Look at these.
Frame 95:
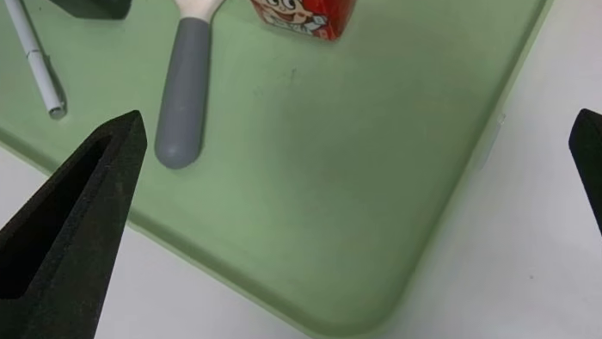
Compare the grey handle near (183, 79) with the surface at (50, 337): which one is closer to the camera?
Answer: surface at (50, 337)
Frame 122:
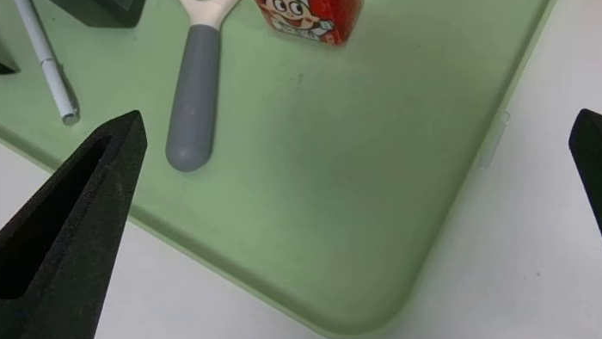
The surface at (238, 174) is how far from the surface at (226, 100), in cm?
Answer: 5
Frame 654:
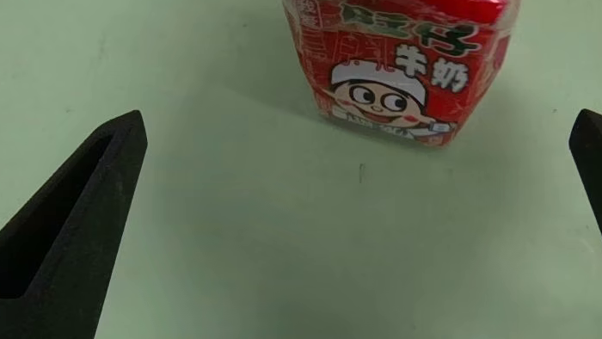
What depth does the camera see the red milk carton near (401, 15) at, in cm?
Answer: 12
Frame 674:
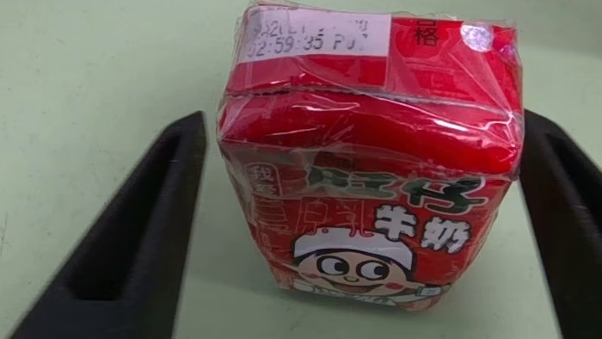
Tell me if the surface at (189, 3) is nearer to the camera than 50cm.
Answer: yes
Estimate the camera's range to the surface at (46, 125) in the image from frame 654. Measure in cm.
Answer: 22
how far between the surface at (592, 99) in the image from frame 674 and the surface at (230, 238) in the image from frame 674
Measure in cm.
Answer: 13
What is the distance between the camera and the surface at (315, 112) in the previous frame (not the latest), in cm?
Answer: 20
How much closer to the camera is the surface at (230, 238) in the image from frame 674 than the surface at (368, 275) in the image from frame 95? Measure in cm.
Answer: 10
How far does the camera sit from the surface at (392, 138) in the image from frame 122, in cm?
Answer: 29
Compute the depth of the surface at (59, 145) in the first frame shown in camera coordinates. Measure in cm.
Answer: 34
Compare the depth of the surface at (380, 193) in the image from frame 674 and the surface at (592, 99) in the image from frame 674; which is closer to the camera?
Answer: surface at (380, 193) in the image from frame 674
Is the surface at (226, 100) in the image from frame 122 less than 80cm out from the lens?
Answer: yes
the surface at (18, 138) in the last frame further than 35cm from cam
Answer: no
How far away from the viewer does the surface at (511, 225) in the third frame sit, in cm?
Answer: 18
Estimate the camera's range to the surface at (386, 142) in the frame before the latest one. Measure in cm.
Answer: 19
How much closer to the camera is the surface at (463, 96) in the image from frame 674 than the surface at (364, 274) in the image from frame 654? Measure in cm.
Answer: 10
